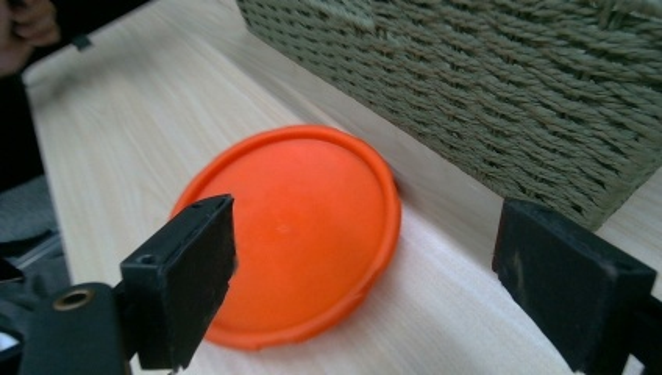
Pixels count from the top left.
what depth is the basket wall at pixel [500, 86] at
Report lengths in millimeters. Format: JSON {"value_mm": 153}
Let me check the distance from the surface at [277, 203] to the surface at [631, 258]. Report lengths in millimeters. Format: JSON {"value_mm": 189}
